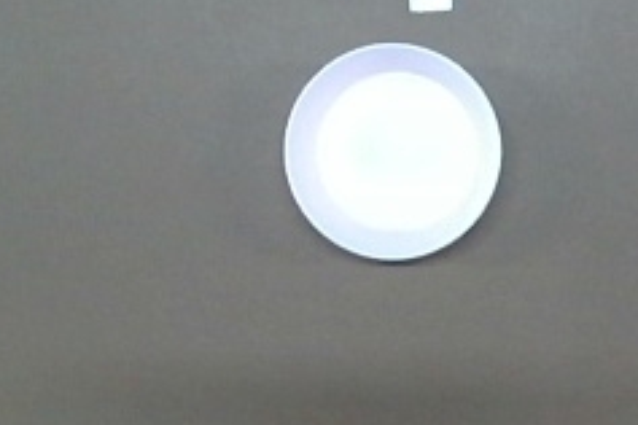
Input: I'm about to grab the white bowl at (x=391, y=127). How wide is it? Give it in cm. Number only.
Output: 12.2
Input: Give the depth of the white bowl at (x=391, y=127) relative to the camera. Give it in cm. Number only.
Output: 61.5
